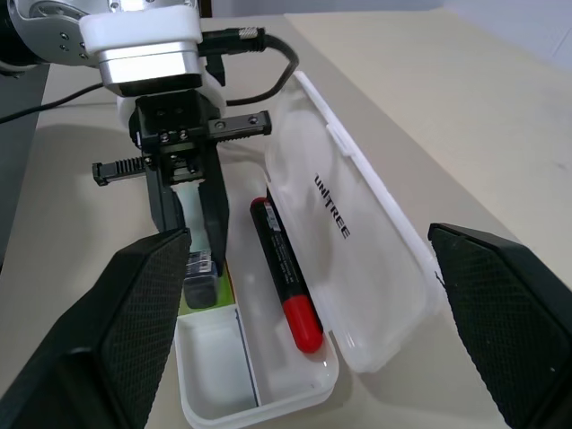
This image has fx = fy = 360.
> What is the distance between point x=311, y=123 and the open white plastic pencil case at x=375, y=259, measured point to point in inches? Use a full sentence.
Between point x=311, y=123 and the open white plastic pencil case at x=375, y=259, the distance is 4.0 inches.
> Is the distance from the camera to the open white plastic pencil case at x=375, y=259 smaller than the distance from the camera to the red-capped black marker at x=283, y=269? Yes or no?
Yes
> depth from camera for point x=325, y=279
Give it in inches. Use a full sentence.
The range from the camera to point x=325, y=279 is 8.8 inches.
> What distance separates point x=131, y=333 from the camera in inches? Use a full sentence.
The estimated depth of point x=131, y=333 from the camera is 2.5 inches.
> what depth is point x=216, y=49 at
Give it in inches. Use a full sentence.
The camera is separated from point x=216, y=49 by 6.9 inches.
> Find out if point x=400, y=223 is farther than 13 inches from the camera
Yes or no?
No
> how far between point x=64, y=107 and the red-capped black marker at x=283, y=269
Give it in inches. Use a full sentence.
From point x=64, y=107 to the red-capped black marker at x=283, y=269 it is 11.9 inches.
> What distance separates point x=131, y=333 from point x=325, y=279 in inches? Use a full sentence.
Measured in 3D, the distance from point x=131, y=333 to point x=325, y=279 is 6.7 inches.
